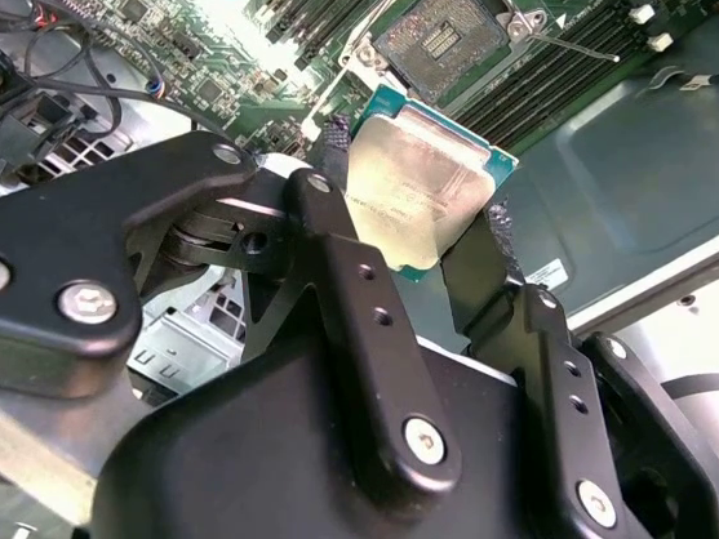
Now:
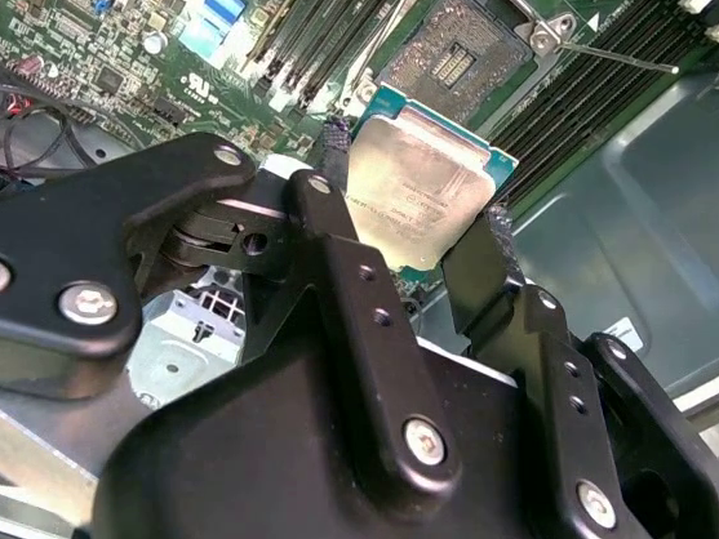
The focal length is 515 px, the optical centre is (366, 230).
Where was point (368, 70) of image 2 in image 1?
[368, 34]
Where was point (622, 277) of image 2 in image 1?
[558, 230]
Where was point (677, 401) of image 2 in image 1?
[586, 312]
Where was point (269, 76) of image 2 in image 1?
[282, 26]
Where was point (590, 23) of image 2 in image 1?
[558, 21]
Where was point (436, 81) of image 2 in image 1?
[425, 52]
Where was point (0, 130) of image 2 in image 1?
[24, 41]
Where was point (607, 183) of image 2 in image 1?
[556, 159]
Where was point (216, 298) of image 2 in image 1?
hidden
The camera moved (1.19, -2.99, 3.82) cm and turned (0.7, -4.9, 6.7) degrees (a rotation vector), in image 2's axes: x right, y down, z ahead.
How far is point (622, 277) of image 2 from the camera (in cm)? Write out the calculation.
Match in image 1: (558, 230)
Lens distortion: small
Corrected for the turn = (558, 230) rotated by (-0.7, 4.9, -6.7) degrees = (609, 211)
Shift in y = 211 - 277 = -66 px
Pixels from centre = 211 - 230 = -19 px
Depth = (focal length × move down - pixels from centre × move ahead) / shift = (515 × (-2.99) - (-19) × 3.82) / (-66) = (-1539.85 - (-72.58)) / (-66) = -1467.27 / (-66) = 22.2 cm
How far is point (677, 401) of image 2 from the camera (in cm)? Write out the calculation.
Match in image 1: (586, 312)
Lens distortion: small
Corrected for the turn = (586, 312) rotated by (-0.7, 4.9, -6.7) degrees = (650, 292)
Shift in y = 292 - 401 = -109 px
Pixels from centre = 292 - 230 = 62 px
Depth = (focal length × move down - pixels from centre × move ahead) / shift = (515 × (-2.99) - 62 × 3.82) / (-109) = (-1539.85 - 236.84) / (-109) = -1776.69 / (-109) = 16.3 cm
